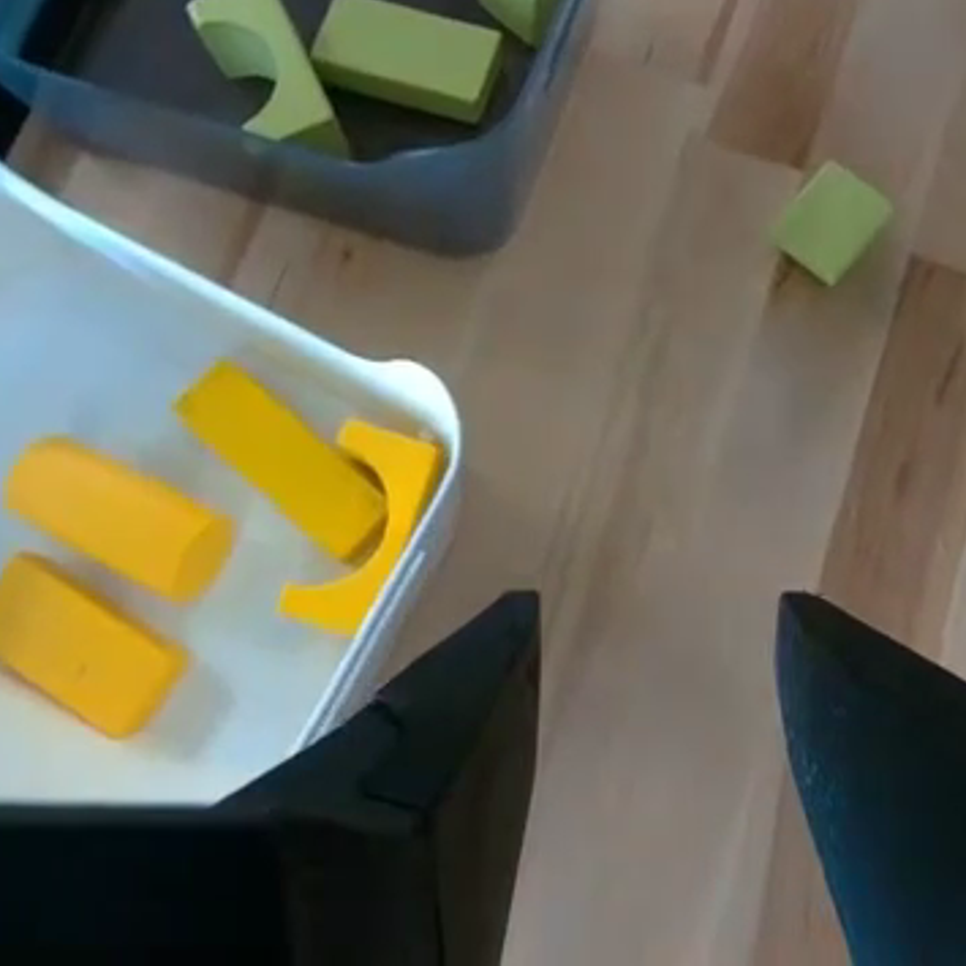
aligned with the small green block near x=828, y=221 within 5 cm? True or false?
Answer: False
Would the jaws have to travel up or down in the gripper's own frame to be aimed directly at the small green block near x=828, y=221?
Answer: up
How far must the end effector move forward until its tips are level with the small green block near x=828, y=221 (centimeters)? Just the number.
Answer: 21.6
